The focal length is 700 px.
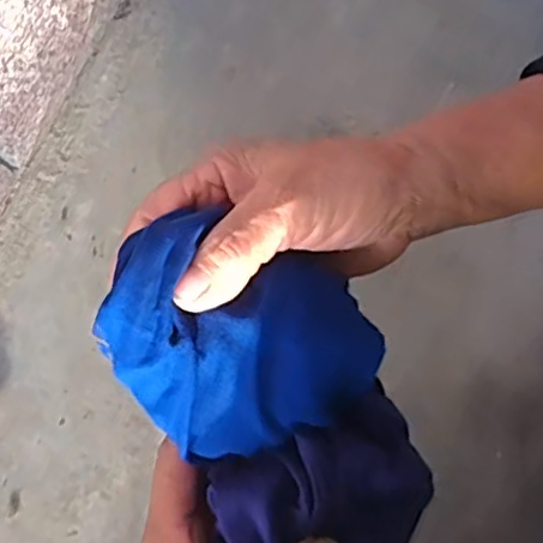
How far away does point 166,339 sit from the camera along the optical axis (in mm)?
239

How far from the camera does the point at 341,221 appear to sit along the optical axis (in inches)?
9.92

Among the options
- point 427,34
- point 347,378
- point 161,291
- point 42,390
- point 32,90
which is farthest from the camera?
point 427,34

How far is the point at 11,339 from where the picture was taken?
1.641ft

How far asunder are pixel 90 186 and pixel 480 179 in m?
0.322

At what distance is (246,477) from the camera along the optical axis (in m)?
0.266

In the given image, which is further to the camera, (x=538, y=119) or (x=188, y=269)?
(x=538, y=119)

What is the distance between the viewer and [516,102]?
0.282 m

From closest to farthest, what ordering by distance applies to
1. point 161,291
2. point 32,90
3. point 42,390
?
point 161,291 → point 32,90 → point 42,390

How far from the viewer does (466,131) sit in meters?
0.271

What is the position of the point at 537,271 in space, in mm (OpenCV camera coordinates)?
(197, -3, 558)

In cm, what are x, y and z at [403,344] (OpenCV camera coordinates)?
(9.5, 5.2, 54.5)

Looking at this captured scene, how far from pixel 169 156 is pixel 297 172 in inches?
11.48

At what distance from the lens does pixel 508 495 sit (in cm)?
53.8

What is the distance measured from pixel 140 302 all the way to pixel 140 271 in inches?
0.41

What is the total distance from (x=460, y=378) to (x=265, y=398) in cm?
32.3

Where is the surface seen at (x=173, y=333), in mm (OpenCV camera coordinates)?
(-34, 21, 239)

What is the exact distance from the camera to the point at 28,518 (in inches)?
19.47

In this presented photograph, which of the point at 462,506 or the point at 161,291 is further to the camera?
the point at 462,506

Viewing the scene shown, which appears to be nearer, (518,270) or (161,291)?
(161,291)

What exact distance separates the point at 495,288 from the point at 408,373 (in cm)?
9.3

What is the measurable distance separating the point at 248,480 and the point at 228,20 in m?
0.384

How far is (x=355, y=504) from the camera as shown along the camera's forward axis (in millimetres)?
274
